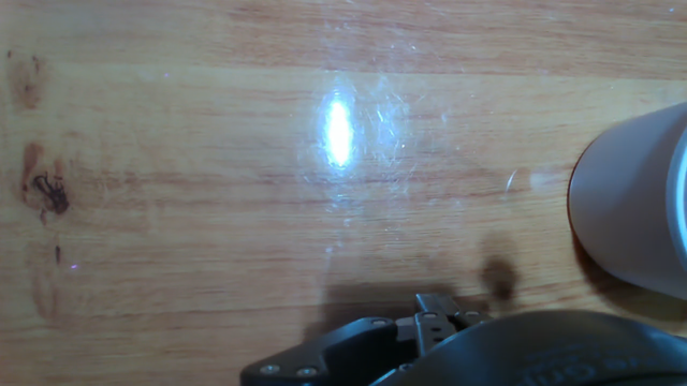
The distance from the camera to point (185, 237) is 37.0 centimeters.
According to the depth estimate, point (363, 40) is 37.4 centimeters from the camera.
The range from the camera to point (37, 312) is 36.9 centimeters.
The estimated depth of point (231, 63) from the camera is 37.3 centimeters.
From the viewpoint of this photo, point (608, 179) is 31.9 centimeters away.
